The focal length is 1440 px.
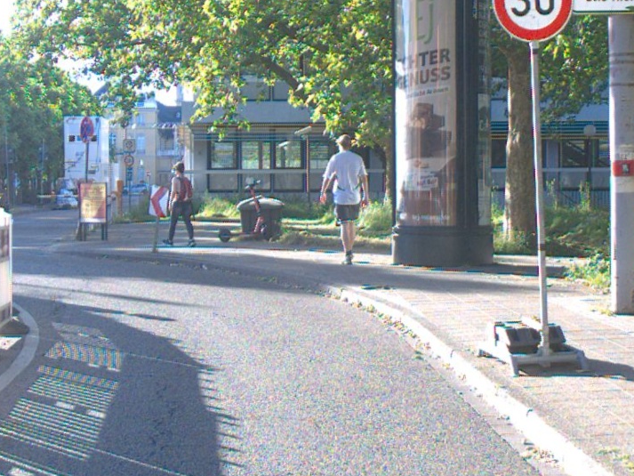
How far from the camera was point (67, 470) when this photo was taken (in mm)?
7604

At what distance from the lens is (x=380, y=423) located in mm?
8982

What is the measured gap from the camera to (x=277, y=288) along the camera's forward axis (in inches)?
731

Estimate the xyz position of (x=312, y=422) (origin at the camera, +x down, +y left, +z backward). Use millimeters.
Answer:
(1095, 32, -9037)

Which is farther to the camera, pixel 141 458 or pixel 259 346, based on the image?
pixel 259 346

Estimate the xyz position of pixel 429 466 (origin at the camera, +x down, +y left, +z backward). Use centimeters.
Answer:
(116, -59, -773)

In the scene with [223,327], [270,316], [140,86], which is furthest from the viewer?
[140,86]

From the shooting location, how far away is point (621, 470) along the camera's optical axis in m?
7.09

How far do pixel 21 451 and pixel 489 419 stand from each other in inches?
118

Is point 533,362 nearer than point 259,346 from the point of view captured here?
Yes

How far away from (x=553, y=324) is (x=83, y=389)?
4.82 m

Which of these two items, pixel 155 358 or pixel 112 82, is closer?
pixel 155 358

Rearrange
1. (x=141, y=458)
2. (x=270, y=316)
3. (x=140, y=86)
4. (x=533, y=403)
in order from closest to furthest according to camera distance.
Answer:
(x=141, y=458) → (x=533, y=403) → (x=270, y=316) → (x=140, y=86)

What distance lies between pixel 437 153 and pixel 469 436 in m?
12.9

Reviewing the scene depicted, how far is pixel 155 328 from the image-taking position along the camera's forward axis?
14.3 meters

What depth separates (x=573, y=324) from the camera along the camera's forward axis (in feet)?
43.0

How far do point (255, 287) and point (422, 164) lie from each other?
380 cm

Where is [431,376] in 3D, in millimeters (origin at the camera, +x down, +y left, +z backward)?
(997, -862, -10924)

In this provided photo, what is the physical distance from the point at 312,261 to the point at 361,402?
41.5 ft

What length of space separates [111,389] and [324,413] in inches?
70.0

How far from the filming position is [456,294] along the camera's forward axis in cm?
1647

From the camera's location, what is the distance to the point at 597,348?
1143 cm

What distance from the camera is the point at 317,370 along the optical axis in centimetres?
1129
